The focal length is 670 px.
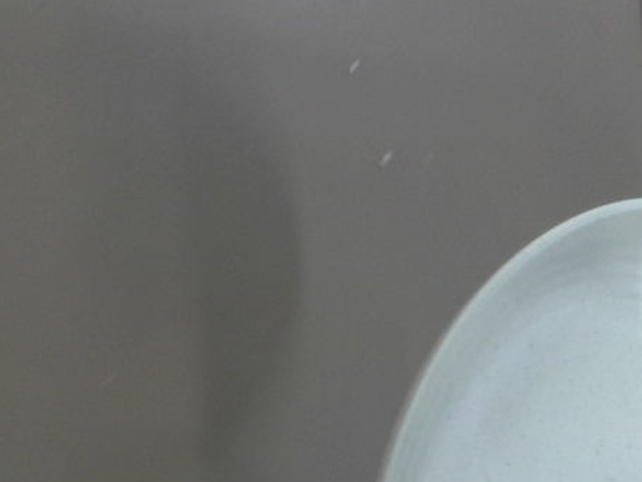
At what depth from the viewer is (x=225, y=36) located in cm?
29.9

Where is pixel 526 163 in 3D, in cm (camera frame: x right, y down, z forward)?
(12.2, -4.6, 39.6)

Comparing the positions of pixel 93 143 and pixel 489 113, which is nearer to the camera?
pixel 93 143

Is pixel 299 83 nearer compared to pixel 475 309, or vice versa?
pixel 475 309

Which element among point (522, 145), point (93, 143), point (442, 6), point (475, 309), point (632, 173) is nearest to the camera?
point (475, 309)

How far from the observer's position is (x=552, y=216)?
40.5 centimetres

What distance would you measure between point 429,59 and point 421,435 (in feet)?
0.795

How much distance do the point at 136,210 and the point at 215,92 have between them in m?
0.065

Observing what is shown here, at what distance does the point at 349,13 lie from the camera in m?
0.335

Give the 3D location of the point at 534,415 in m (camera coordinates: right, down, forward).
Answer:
(0.058, 0.047, 0.181)

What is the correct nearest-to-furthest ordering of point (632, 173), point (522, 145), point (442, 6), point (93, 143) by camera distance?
1. point (93, 143)
2. point (442, 6)
3. point (522, 145)
4. point (632, 173)

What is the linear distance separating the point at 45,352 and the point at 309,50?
0.181 m

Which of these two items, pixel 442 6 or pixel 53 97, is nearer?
pixel 53 97

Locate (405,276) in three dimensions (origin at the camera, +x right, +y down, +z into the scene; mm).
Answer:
(44, 19, 346)

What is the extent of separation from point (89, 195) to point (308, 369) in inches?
4.97

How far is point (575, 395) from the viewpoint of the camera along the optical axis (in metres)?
0.185

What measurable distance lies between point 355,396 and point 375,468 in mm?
38

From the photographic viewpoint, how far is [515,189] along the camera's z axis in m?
0.390

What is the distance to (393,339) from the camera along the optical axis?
1.115ft

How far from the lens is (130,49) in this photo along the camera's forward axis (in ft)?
0.908

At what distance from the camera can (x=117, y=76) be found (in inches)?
10.76

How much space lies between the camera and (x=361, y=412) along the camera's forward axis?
0.328 meters

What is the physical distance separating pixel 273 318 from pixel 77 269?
0.089 meters
